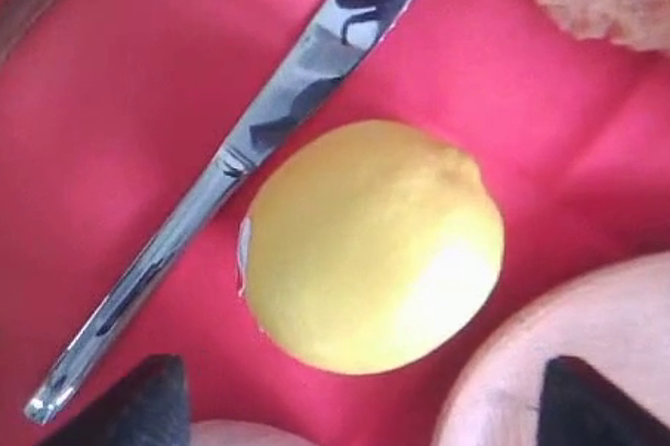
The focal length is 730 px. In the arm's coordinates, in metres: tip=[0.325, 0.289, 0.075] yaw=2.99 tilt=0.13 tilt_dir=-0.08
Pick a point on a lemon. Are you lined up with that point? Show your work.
Lemon: at (371, 238)
Where the gripper would land: (387, 306)
Offset right in the picture ≈ -0.004 m
Offset up in the picture ≈ 0.015 m
Picture right, in the arm's axes = (cos(yaw), sin(yaw)) = (cos(2.99), sin(2.99)) = (-0.989, 0.151)
Picture up, in the arm's axes = (-sin(yaw), cos(yaw)) = (-0.151, -0.989)
Move = offset right · picture right + offset up · picture up = -0.004 · (-0.989, 0.151) + 0.015 · (-0.151, -0.989) = (0.002, -0.015) m
Target = tip + move = (0.325, 0.289) + (0.002, -0.015) = (0.327, 0.274) m
Length of the move = √(0.002² + (-0.015)²) = 0.015 m
Lined up (within 0.02 m)? 0.015 < 0.02, so yes
